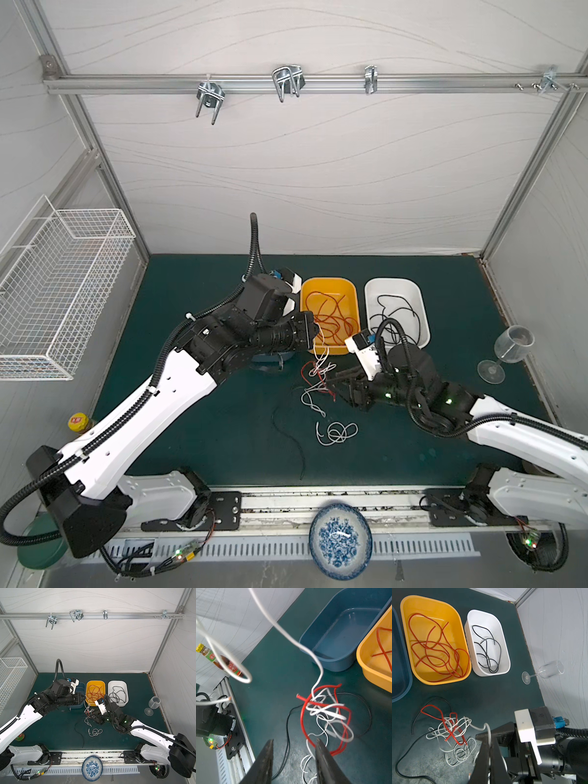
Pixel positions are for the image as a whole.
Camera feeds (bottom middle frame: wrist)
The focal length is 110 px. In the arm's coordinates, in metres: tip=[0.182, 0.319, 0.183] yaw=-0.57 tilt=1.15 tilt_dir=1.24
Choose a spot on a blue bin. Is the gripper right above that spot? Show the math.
Blue bin: pixel (343, 621)
Spot straight below the gripper: (334, 756)
Error right in the picture ≈ 0.110 m
Error up in the picture ≈ 0.345 m
Picture right, in the arm's axes = (cos(yaw), sin(yaw)) = (cos(-0.57), sin(-0.57)) = (0.842, -0.540)
Picture up, in the arm's axes = (-sin(yaw), cos(yaw)) = (0.540, 0.842)
Move = error right × picture right + error up × picture up = 0.110 × (0.842, -0.540) + 0.345 × (0.540, 0.842) = (0.279, 0.231) m
Goal = tip + move = (0.182, 0.319) + (0.279, 0.231) = (0.461, 0.550) m
Distance to move = √(0.279² + 0.231²) = 0.362 m
Lined up (within 0.02 m)? 0.362 ≥ 0.02, so no
